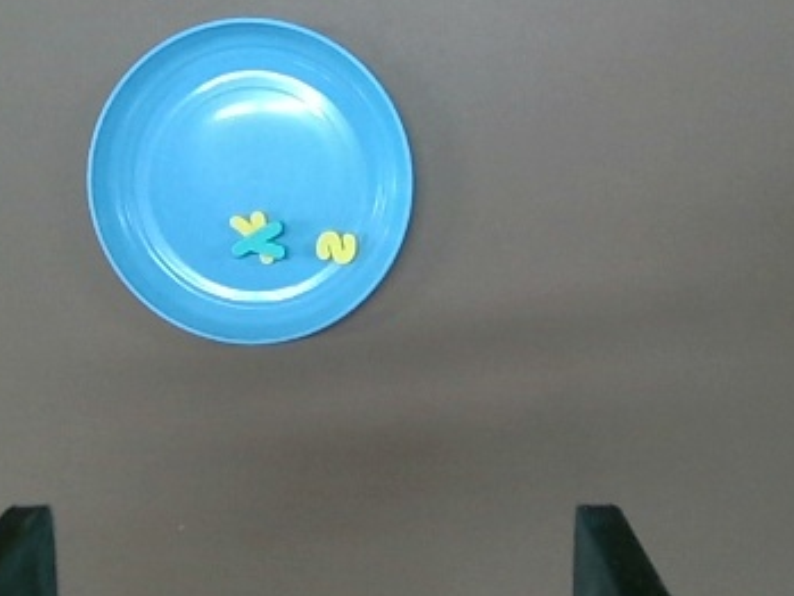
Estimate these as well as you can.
1. Set the gripper width for the sky-blue plate @ column 185, row 114: how wide is it?
about 197 millimeters
2. Say the depth of the sky-blue plate @ column 185, row 114.
about 547 millimeters
